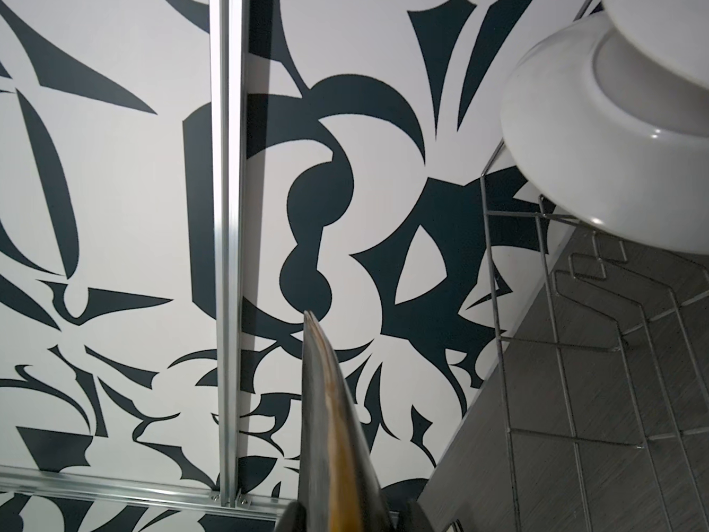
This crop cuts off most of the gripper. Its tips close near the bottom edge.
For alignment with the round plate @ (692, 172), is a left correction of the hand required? no
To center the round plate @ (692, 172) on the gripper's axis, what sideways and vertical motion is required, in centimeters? 16.5 centimeters right, 6.8 centimeters up
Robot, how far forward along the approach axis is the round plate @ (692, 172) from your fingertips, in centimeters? 11.8 centimeters
